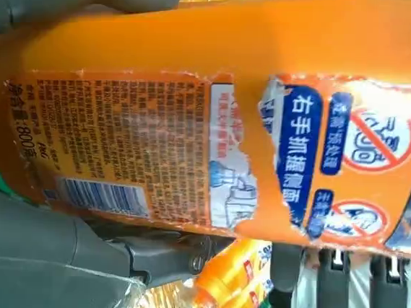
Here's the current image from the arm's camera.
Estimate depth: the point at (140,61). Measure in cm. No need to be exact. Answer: 9 cm
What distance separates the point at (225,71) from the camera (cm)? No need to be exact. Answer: 9 cm
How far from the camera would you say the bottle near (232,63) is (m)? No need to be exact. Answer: 0.09 m
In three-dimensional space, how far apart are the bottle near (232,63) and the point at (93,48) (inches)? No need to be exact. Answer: 2 in
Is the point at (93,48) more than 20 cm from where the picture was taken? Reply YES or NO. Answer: NO
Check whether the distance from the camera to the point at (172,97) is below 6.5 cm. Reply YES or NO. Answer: NO
